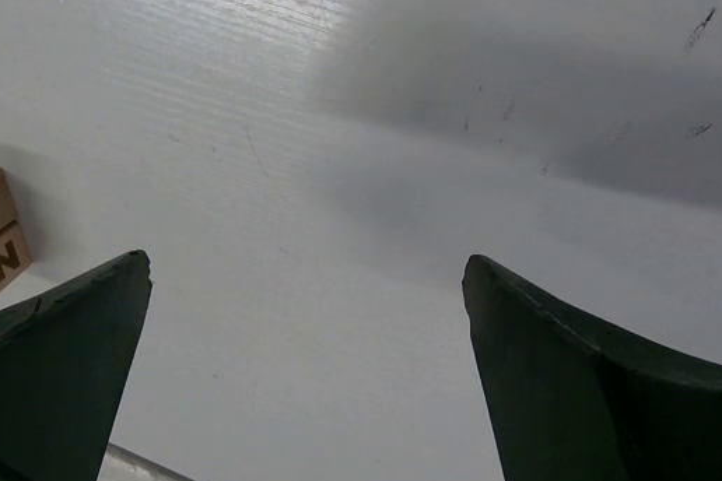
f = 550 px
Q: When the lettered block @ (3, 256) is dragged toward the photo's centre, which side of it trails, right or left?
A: left
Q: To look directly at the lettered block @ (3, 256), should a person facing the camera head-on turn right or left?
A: right
